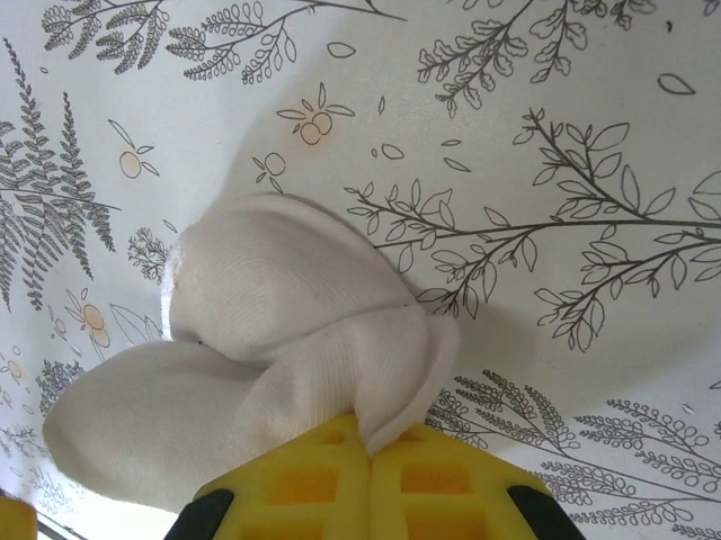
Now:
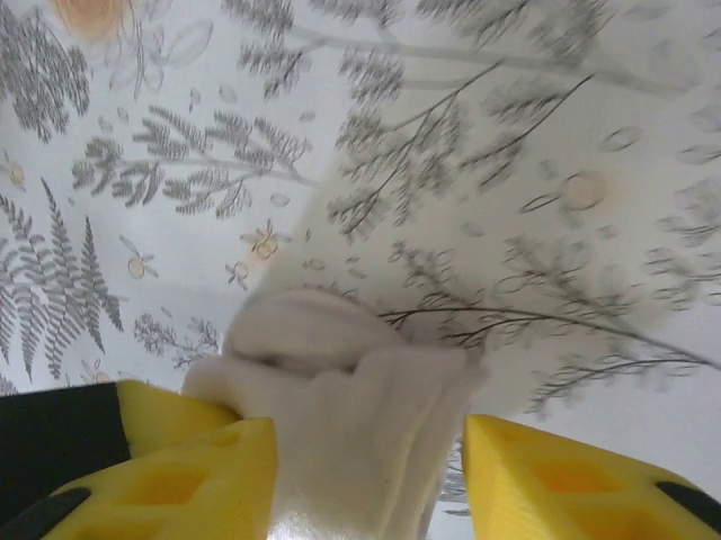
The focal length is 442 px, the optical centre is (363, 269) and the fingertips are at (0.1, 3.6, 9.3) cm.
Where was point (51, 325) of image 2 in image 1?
[28, 243]
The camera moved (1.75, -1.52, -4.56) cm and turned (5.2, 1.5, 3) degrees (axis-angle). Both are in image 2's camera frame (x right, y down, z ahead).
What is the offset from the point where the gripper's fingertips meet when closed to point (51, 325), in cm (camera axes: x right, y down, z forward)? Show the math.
Same point in image 1: (28, 243)
Lens distortion: small
With the camera's turn undone = (28, 243) rotated by (-5.2, -1.5, -3) degrees = (9, 301)
Disparity in x = 9 - 51 = -42 px
Pixels from centre = 9 - 363 = -354 px
Depth = (focal length * move right - pixels from centre * move ahead) / disparity = (442 * 1.75 - (-354) * (-4.56)) / (-42) = (773.5 - 1614.24) / (-42) = -840.74 / (-42) = 20.0 cm
Right of the camera ≈ -14.4 cm
Down from the camera ≈ 2.6 cm
From the fingertips = (right, down, depth) - fingertips = (-14.4, 2.6, 20.0) - (0.1, 3.6, 9.3) = (-14.5, -1.0, 10.7) cm
Would closing now pinch that exact spot? no
